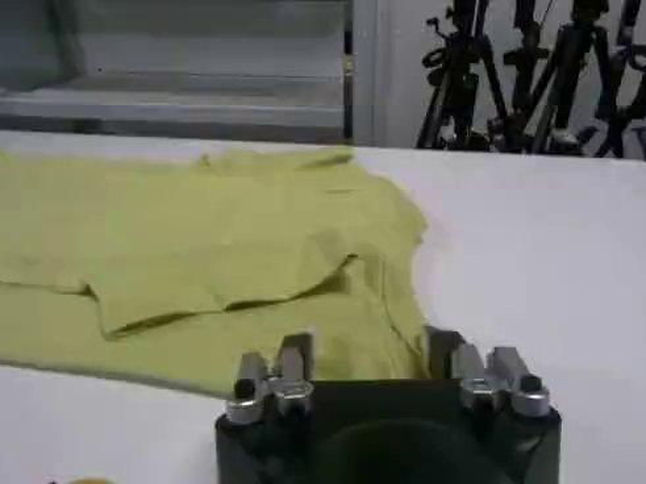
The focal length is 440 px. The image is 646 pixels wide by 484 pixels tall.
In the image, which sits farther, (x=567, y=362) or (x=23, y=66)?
(x=23, y=66)

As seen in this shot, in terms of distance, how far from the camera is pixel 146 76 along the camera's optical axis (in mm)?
1348

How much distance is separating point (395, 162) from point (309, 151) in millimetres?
104

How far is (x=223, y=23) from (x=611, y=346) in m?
1.343

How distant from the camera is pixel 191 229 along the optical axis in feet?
1.201

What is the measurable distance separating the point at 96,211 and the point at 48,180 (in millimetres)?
113

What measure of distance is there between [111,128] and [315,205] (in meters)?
1.331

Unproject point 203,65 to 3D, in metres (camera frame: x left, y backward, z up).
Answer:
(0.360, -1.365, 0.536)

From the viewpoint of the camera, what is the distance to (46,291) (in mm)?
298

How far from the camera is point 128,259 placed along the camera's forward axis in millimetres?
325

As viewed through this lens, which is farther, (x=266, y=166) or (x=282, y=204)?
(x=266, y=166)

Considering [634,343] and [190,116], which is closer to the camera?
[634,343]

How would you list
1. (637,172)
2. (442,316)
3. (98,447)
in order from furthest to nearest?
(637,172) → (442,316) → (98,447)

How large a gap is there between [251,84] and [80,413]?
1171 millimetres

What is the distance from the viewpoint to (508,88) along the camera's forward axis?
1192 millimetres

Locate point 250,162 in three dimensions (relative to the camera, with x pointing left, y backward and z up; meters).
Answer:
(0.080, -0.503, 0.089)

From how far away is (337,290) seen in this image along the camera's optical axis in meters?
0.281

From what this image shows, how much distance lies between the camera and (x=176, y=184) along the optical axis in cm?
45.1

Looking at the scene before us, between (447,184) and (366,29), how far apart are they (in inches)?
37.88

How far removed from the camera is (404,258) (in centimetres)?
30.9

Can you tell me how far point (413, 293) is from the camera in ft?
0.877

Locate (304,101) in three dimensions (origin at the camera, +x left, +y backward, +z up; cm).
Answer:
(4.3, -108.7, 34.4)

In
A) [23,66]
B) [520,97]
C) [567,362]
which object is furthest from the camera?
[23,66]
